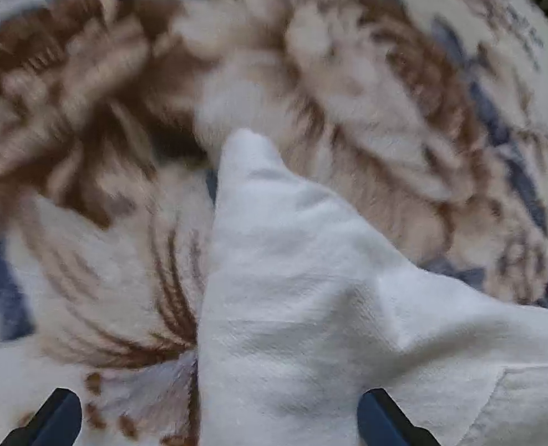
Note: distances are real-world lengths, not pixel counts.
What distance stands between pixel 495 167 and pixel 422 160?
0.235ft

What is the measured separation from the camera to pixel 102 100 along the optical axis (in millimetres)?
137

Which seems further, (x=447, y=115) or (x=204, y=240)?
(x=447, y=115)

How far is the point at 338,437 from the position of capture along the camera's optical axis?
97 millimetres

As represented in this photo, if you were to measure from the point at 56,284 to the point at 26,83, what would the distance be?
10.8 cm

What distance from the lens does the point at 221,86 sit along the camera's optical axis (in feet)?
0.50

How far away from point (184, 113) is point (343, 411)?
5.41 inches

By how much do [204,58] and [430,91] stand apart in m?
0.14

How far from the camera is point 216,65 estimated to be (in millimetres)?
154

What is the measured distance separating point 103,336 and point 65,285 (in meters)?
0.03

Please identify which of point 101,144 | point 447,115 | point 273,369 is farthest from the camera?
point 447,115

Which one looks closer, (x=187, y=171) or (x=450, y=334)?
(x=450, y=334)

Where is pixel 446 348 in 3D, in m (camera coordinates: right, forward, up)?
(0.069, 0.113, -0.044)

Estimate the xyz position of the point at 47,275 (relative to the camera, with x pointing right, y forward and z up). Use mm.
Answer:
(-92, 115, -18)

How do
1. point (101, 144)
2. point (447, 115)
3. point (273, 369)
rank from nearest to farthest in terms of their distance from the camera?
point (273, 369), point (101, 144), point (447, 115)

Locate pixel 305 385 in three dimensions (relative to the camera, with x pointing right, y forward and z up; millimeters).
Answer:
(12, 102, -52)

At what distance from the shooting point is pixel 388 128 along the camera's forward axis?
0.17m

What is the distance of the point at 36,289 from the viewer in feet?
0.37

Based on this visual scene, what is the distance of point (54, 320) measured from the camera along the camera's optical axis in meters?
0.11

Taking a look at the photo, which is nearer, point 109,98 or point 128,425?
point 128,425

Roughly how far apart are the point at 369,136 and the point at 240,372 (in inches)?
5.06

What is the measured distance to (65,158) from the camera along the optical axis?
5.02 inches

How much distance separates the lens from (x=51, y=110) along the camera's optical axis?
0.13 metres
